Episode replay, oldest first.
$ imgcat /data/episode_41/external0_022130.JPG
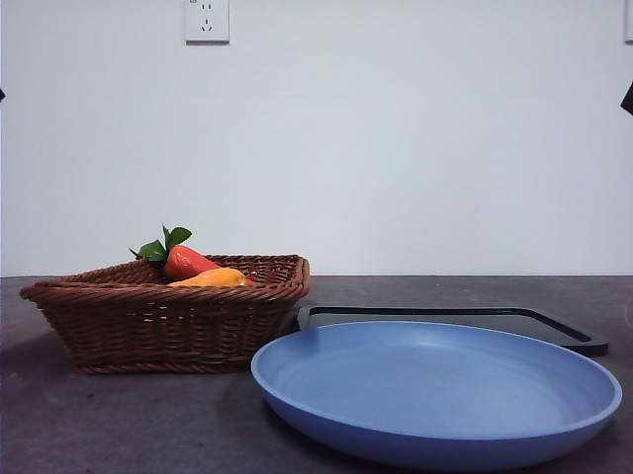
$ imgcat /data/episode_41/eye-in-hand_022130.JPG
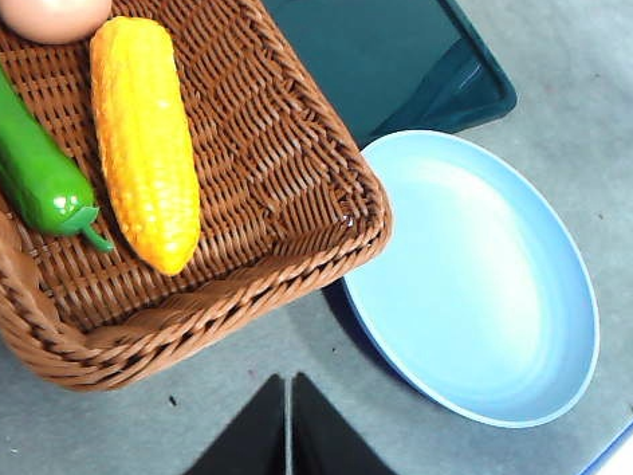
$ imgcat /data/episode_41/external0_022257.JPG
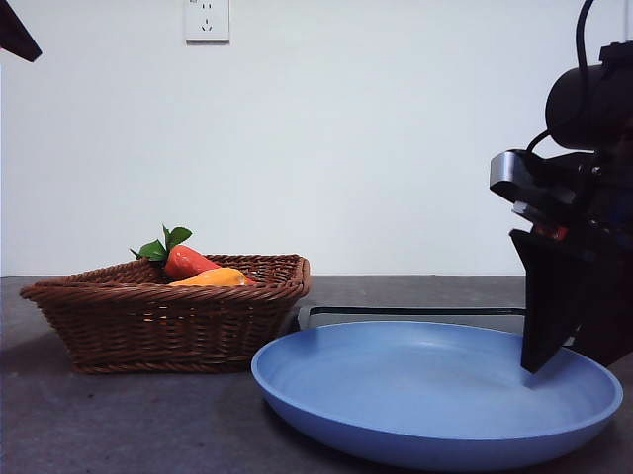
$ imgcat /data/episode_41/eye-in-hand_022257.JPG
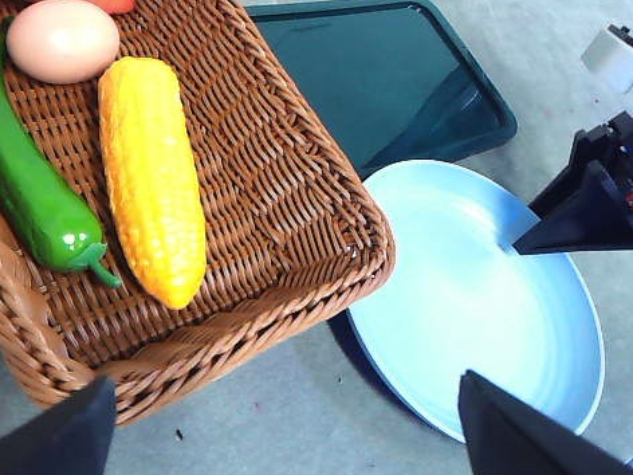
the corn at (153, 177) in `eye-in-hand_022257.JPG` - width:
43 millimetres.
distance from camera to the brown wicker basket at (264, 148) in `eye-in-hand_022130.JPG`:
347 millimetres.
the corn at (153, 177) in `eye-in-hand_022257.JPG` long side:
135 millimetres.
